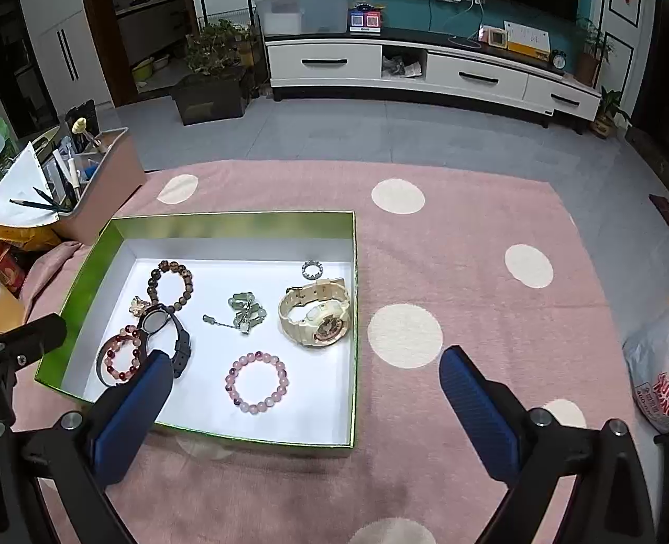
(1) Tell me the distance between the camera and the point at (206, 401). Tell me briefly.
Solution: Estimated at 253 millimeters.
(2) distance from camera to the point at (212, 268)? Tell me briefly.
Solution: Its depth is about 344 millimeters.
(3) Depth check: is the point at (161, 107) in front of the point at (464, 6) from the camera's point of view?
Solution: No
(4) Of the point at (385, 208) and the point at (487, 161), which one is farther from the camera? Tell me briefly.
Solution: The point at (487, 161) is the farther one.
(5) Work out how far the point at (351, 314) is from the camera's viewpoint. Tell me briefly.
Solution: Roughly 283 millimeters.
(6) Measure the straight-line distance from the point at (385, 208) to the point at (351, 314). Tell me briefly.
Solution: They're about 178 millimeters apart.
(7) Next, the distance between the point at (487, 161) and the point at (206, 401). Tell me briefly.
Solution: About 1419 millimeters, straight-line.
